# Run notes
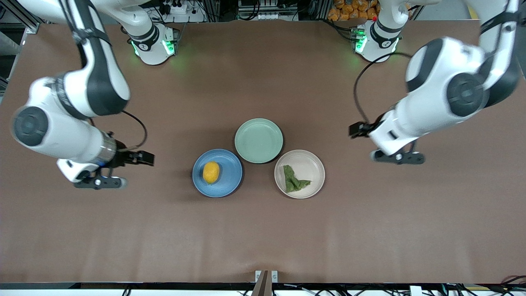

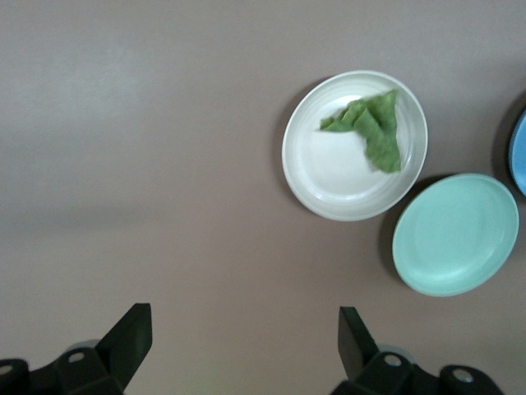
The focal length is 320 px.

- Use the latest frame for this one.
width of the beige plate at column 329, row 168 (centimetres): 20.1
